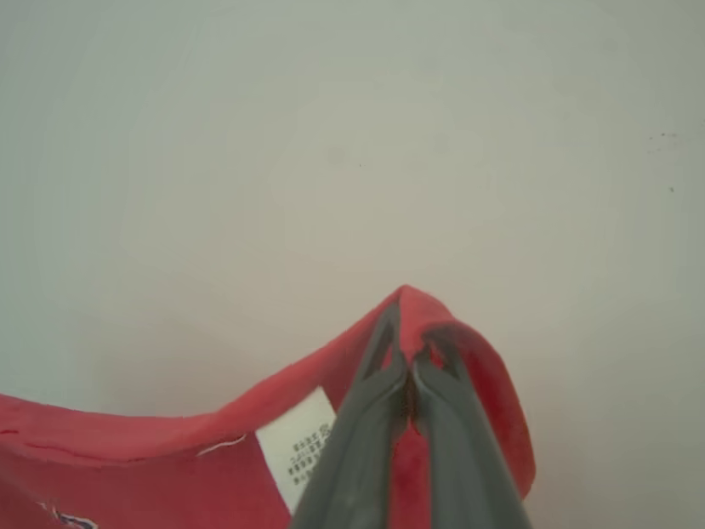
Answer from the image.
- the point at (542, 184) range from camera: 0.267 m
- the point at (615, 320) ↔ the point at (630, 230) distance: 0.060 m
- the point at (603, 290) depth: 0.255 m
- the point at (615, 320) distance to camera: 0.252 m
- the point at (591, 402) or the point at (633, 101) in front: the point at (633, 101)
- the point at (587, 250) z distance from camera: 0.258 m
- the point at (630, 230) z distance from camera: 0.242 m
